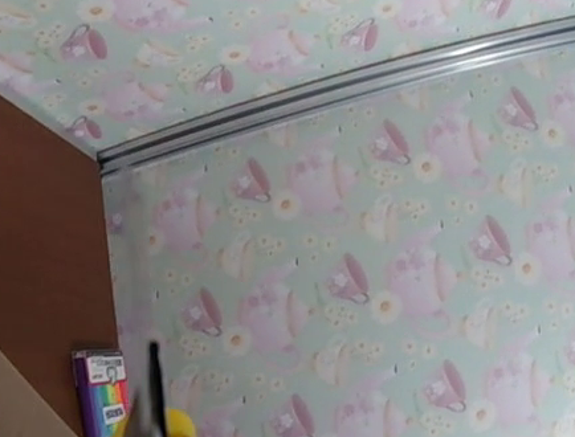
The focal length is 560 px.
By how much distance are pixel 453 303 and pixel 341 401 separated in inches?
7.37

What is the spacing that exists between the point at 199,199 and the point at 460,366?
0.425 meters

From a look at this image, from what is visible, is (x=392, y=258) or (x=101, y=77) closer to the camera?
(x=101, y=77)

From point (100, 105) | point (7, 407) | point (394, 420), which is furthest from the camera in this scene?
point (100, 105)

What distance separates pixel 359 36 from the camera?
691 millimetres

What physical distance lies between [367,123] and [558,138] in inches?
11.19

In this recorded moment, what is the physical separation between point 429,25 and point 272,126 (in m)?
0.272

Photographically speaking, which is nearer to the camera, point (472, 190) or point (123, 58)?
point (123, 58)

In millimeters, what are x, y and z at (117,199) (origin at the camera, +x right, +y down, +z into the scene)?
(-254, -30, 814)

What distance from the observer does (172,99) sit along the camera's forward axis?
0.731 meters

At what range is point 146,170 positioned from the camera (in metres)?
0.816

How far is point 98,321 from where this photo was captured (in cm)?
63.9

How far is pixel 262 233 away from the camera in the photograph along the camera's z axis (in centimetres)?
75.7

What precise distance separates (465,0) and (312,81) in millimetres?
251

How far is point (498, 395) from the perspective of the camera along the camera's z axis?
634 millimetres

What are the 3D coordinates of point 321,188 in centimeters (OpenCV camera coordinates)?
(4.6, -4.0, 75.8)

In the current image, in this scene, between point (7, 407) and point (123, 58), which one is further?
point (123, 58)

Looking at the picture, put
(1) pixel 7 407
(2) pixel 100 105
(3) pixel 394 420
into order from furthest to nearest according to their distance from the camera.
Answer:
1. (2) pixel 100 105
2. (3) pixel 394 420
3. (1) pixel 7 407

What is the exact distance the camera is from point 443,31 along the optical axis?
71.4cm

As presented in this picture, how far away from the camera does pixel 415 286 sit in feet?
2.283

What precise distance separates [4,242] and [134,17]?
275mm

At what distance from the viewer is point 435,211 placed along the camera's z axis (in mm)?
719

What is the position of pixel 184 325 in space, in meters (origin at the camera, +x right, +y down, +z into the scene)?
(-0.138, 0.144, 0.741)
